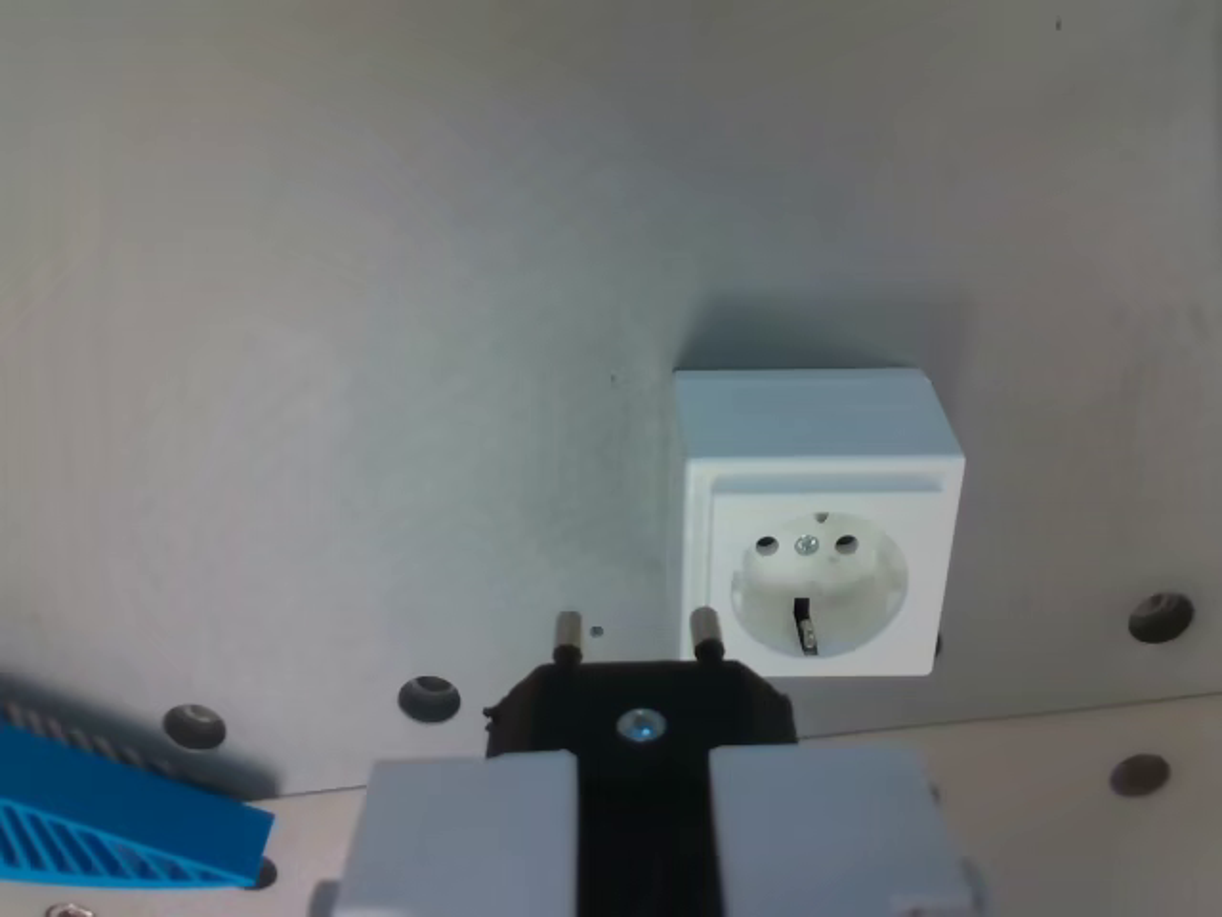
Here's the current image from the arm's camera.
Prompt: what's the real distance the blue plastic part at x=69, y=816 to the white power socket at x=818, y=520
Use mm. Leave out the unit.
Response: 218

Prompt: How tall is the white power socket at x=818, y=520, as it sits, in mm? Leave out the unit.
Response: 52

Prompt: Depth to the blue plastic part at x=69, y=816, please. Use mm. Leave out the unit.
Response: 318

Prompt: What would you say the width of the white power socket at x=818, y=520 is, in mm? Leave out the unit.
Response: 60

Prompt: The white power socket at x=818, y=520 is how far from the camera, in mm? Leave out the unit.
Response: 272

